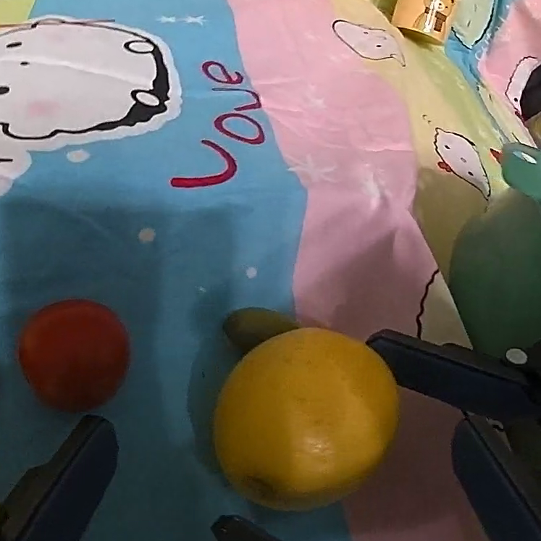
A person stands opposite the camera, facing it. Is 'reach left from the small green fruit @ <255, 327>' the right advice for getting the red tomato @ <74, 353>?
No.

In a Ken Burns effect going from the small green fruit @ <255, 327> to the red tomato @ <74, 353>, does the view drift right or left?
Left.

